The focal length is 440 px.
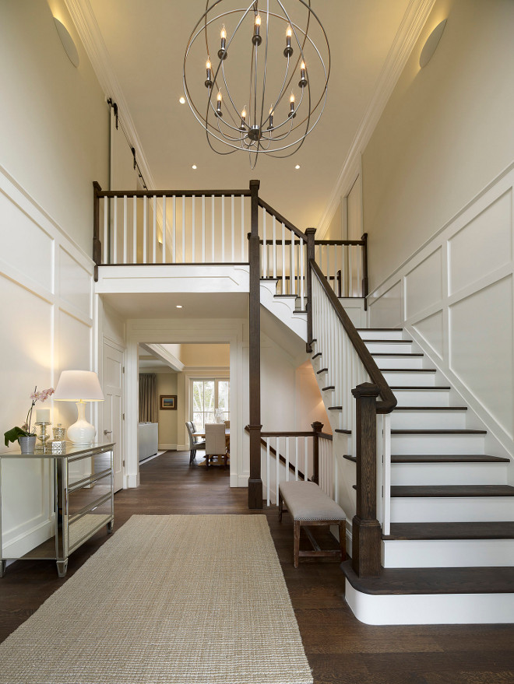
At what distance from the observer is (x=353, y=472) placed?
305 cm

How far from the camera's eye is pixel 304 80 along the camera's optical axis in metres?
2.85

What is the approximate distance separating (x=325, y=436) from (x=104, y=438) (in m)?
2.69

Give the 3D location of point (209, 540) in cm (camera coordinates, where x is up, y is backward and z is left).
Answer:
(-163, -363, 39)

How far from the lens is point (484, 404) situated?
325 cm

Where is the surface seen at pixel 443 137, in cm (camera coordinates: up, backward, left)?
(180, -388, -164)

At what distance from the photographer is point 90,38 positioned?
15.0ft

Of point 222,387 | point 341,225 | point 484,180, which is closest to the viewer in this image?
point 484,180

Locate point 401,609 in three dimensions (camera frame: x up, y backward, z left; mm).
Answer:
(-1353, -2229, -730)

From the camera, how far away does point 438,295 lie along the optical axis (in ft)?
13.0

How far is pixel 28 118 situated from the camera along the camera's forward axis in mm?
3344

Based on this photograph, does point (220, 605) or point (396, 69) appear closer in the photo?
point (220, 605)

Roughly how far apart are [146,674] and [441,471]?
2126 mm

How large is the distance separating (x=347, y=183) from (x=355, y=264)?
179cm

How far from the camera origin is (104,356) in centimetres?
544

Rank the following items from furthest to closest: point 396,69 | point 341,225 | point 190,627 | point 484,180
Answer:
point 341,225, point 396,69, point 484,180, point 190,627

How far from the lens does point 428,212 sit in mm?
4180

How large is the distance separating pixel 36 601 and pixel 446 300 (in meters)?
3.62

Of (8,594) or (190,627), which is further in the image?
(8,594)

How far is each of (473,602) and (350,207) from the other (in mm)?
6357

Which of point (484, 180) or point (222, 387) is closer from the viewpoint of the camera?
point (484, 180)

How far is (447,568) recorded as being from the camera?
8.02 ft

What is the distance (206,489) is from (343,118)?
5.49m
